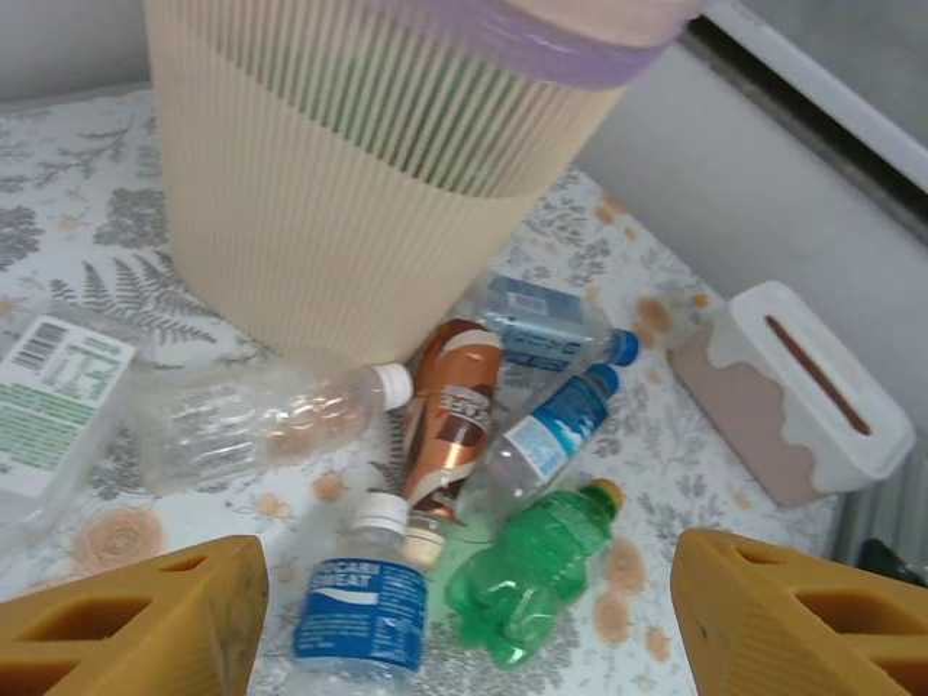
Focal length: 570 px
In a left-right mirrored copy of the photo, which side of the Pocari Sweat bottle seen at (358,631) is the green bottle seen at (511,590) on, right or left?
left
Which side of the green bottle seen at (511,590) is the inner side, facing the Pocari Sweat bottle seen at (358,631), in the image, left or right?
left
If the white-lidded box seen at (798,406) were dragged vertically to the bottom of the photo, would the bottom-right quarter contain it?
yes
